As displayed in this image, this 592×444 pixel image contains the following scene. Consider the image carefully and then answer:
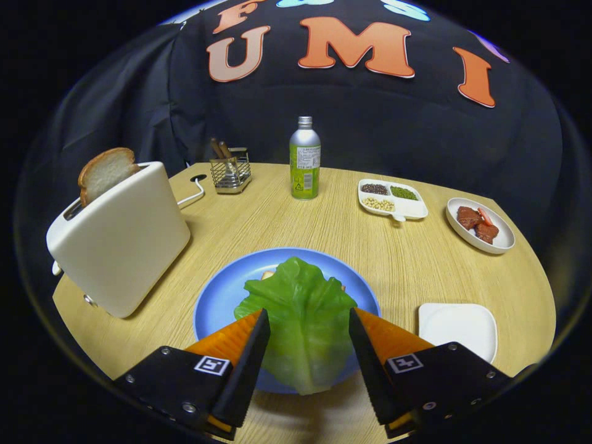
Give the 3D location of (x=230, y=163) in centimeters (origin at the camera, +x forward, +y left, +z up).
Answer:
(42.8, 15.1, 15.4)

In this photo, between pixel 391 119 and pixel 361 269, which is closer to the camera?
pixel 361 269

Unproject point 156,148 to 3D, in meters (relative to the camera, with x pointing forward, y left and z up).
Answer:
(0.713, 0.655, 0.398)

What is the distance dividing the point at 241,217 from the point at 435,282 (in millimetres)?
377

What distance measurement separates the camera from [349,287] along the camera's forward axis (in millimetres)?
232

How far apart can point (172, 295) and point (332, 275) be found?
0.771ft

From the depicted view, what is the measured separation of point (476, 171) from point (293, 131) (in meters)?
0.691

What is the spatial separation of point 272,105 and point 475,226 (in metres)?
0.755

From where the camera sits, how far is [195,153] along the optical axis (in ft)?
2.877

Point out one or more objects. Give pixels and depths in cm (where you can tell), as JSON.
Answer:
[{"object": "green bottle", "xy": [305, 159], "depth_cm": 38.9}, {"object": "wire basket", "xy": [229, 169]}, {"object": "blue plate", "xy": [217, 296], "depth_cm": 21.3}, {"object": "large green leaf", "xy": [299, 320], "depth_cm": 14.3}, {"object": "white toaster", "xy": [119, 240]}, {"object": "white tray", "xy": [459, 327], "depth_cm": 15.8}]

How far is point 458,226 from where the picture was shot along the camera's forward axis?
0.313m

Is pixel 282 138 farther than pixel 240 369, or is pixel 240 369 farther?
pixel 282 138

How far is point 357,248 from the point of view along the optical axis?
315mm

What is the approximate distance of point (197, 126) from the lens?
79.0 cm

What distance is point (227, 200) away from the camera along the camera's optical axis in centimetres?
46.4

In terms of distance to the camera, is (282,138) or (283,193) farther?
(282,138)

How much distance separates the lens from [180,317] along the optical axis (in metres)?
0.208

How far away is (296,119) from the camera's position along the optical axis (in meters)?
0.623
